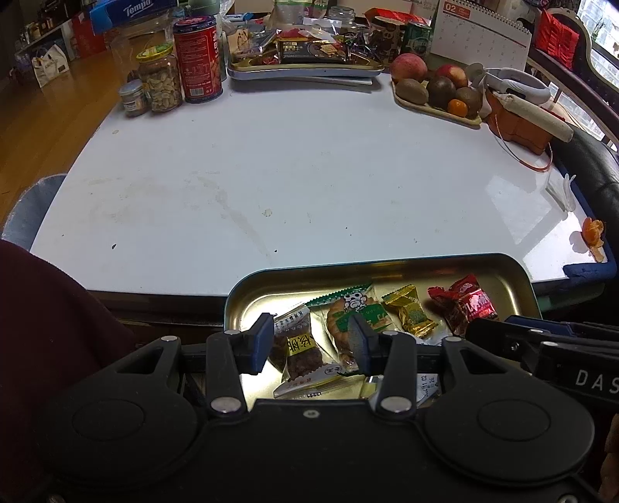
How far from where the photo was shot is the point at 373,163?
37.7 centimetres

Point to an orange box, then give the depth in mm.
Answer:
(518, 124), 429 mm

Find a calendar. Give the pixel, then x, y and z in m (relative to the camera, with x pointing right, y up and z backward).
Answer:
(480, 30), at (0.383, 0.504, -0.425)

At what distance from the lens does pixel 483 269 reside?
0.276 meters

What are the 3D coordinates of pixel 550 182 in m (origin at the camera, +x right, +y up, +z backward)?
(0.452, 0.132, -0.396)

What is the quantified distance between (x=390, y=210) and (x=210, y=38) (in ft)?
1.304

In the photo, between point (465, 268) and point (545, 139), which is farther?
point (545, 139)

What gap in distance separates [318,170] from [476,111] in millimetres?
387

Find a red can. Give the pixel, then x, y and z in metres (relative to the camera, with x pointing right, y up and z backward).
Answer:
(197, 58), at (-0.190, 0.319, -0.369)

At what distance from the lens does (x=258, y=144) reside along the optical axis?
0.383 m

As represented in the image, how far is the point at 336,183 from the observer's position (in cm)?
35.1

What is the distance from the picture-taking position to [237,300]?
0.784 feet

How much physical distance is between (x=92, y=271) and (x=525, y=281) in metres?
0.486

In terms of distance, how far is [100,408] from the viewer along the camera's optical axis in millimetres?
47

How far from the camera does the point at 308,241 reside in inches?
11.93

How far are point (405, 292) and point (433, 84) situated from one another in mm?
439

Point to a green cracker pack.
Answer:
(356,313)

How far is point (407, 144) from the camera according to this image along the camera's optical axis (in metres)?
0.410

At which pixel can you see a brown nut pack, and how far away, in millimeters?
(295,348), 204 millimeters

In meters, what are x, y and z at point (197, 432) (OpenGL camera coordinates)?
(-0.024, -0.038, -0.049)

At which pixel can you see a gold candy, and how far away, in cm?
[409,315], 24.1 cm

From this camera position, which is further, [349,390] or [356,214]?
[356,214]

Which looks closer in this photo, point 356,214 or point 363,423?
point 363,423
